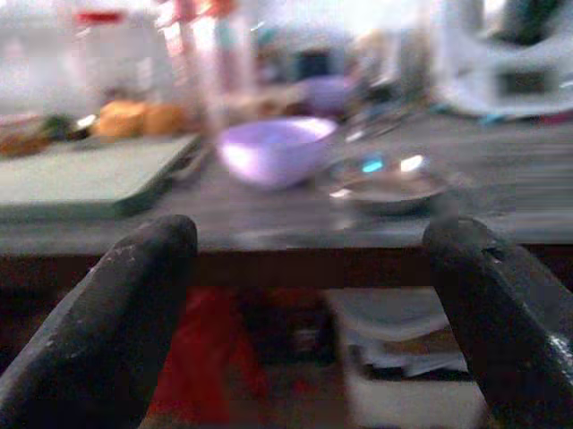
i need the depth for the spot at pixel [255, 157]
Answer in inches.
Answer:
15.4 in
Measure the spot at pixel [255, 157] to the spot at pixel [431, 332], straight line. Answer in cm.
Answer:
64.6 cm
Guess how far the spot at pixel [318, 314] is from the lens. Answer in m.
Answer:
0.965 m
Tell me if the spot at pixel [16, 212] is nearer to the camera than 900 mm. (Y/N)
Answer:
Y
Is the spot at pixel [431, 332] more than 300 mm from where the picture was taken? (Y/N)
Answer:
Y
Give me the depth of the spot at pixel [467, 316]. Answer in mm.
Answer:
77 mm
